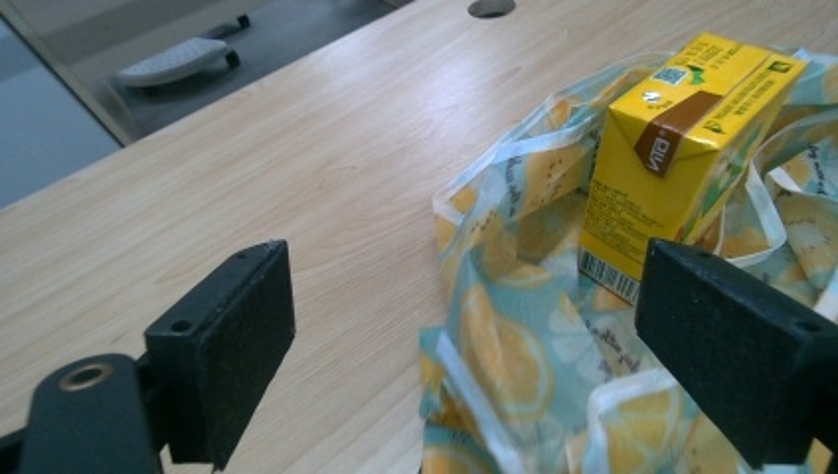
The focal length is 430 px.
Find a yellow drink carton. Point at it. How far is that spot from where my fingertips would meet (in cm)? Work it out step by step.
Where the fingertips would meet: pixel (455, 265), depth ≈ 11.4 cm
Yellow drink carton: pixel (688, 123), depth ≈ 14.7 cm
Ahead = object depth - fingertip depth = 14.7 - 11.4 = 3.3 cm
Right of the fingertips ≈ 8.3 cm
Down from the fingertips ≈ -4.7 cm
Distance = √(ahead² + right² + down²) = √(3.3² + 8.3² + (-4.7)²) = 10.1 cm
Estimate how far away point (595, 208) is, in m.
0.195
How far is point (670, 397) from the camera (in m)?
0.143
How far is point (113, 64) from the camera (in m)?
1.135
